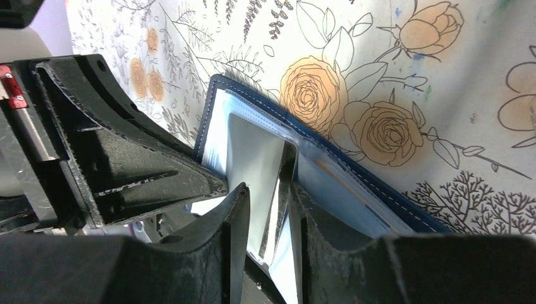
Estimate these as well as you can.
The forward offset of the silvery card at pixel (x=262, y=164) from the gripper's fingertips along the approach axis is 0.014 metres.
